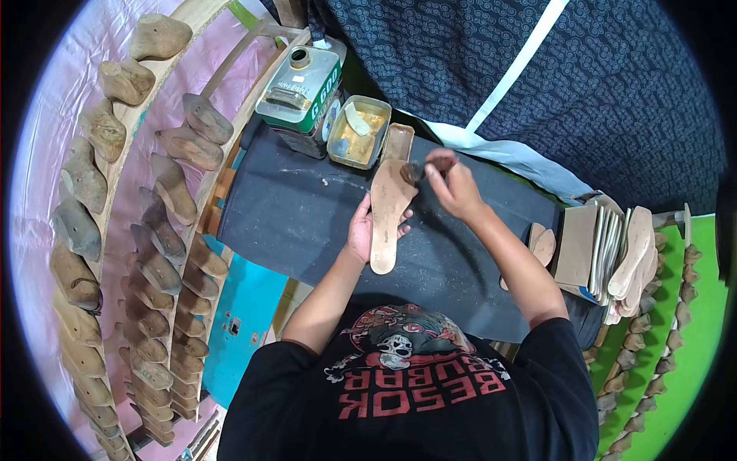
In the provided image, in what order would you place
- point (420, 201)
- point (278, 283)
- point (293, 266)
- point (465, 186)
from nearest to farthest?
point (465, 186) < point (293, 266) < point (420, 201) < point (278, 283)

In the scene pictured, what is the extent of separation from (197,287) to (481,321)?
0.772m

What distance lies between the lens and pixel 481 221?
0.378 m

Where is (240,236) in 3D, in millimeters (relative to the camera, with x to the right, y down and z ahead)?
(-354, 22, 553)

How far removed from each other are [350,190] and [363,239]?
0.612 feet

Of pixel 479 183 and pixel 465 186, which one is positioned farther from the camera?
pixel 479 183

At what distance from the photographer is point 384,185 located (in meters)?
0.473

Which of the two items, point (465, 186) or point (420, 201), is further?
point (420, 201)

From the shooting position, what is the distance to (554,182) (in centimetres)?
75.8

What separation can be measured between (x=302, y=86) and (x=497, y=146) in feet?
2.184

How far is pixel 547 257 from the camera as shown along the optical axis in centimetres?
55.9

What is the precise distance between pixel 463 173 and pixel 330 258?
0.371 meters

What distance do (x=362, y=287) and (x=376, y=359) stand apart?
11.25 inches

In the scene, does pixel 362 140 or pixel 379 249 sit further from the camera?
pixel 362 140

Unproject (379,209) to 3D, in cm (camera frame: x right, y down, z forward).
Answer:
(1.1, -3.7, 46.5)

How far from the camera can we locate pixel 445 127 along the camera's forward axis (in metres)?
0.657

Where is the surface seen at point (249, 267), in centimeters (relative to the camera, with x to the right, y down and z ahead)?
(-47.5, 15.2, 80.4)

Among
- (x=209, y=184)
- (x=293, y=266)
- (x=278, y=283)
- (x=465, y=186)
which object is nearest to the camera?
(x=465, y=186)

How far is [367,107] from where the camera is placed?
1.843ft

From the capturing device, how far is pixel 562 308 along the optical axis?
28.6cm

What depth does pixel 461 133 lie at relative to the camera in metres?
0.661

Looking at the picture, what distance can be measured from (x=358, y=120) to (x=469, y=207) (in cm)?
37.0

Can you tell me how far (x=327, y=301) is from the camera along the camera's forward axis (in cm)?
42.7
